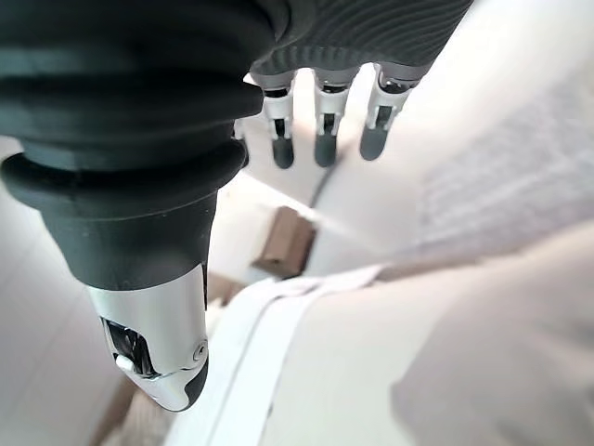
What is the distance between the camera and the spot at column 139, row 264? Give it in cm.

roughly 6.5cm

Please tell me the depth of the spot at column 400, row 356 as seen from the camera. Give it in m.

roughly 0.410m

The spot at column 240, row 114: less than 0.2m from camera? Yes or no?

yes

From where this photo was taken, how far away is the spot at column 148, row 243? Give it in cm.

roughly 6.2cm

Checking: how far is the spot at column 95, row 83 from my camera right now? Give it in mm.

roughly 41mm

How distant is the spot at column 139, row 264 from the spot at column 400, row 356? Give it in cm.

roughly 42.9cm

